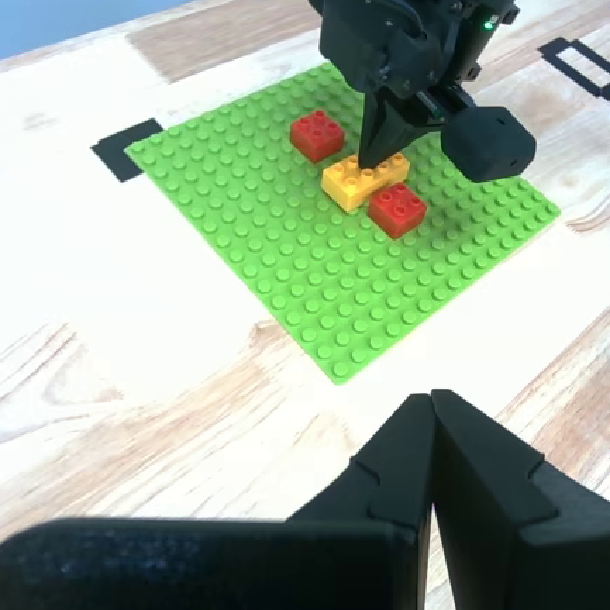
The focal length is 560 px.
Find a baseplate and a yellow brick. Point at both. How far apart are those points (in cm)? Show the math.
Baseplate: pixel (348, 289), depth ≈ 39.4 cm
Yellow brick: pixel (348, 186), depth ≈ 41.3 cm
Gap in the image plane ≈ 7.7 cm
Depth gap = 41.3 - 39.4 = 1.9 cm
Straight-line distance = √(gap in the image plane² + depth gap²) = √(7.7² + 1.9²) = 7.9 cm
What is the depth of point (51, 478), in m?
0.300
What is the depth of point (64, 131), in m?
0.424
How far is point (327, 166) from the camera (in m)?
0.451
